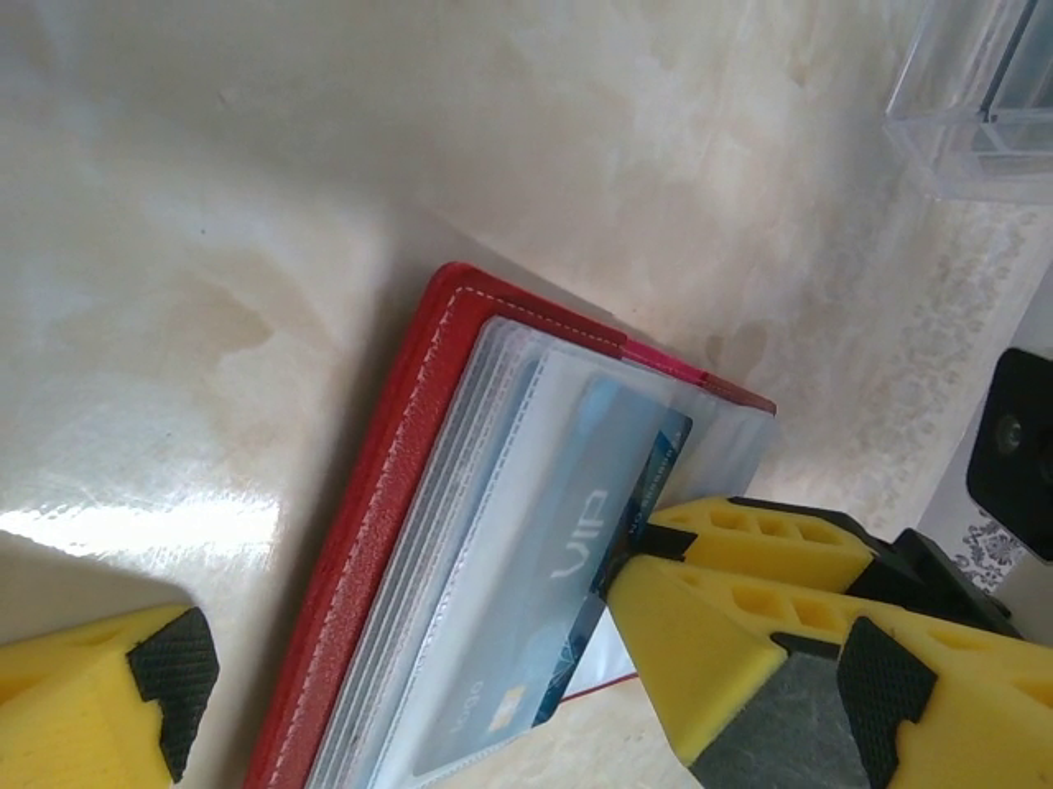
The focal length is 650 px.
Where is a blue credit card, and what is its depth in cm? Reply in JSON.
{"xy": [598, 493], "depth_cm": 13.6}
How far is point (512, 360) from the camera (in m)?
0.101
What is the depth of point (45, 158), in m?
0.062
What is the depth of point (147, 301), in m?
0.073
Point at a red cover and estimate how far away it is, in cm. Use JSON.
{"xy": [466, 296], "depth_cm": 9.7}
